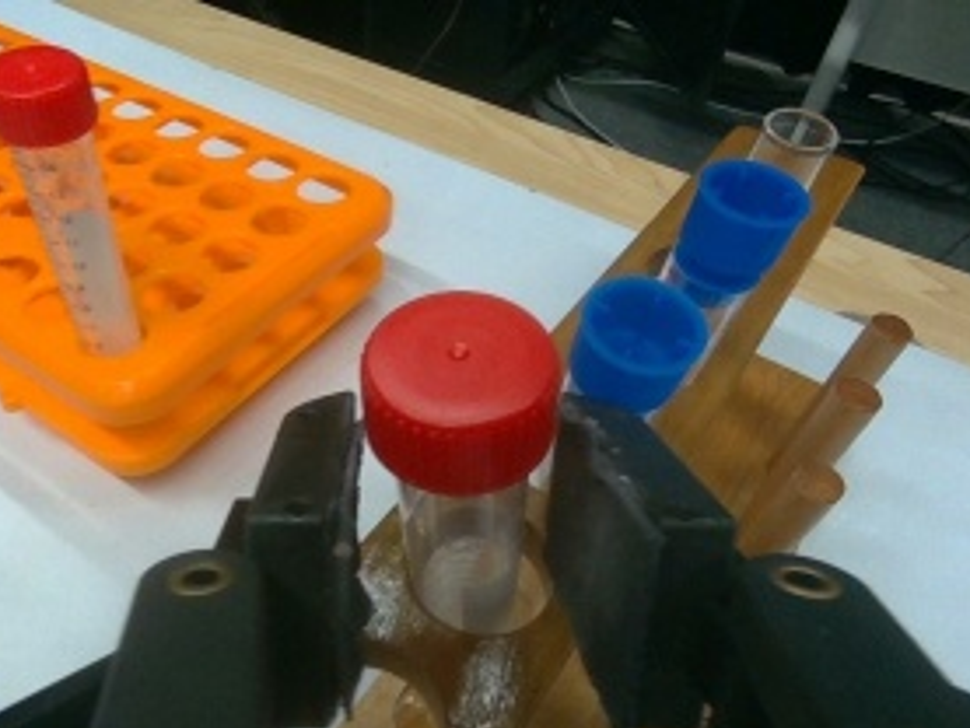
Using a depth slice that isolates whichever of the red-capped test tube at [33, 78] and the red cap at [460, 365] is nearer, would the slice exclude the red cap at [460, 365]?
Options: no | yes

no

Starting above the red cap at [460, 365], does the gripper need to move left in the image to reach the red-capped test tube at [33, 78]?
Options: yes | no

yes

If someone pokes the left side of the red cap at [460, 365] from the camera's perspective, does it slide farther or closer with respect to the red-capped test tube at [33, 78]?
Options: closer | farther

farther

If the photo is revealed on screen with an upward wipe, which of the red-capped test tube at [33, 78] or the red cap at [460, 365] shows up first?
Options: the red-capped test tube | the red cap

the red cap

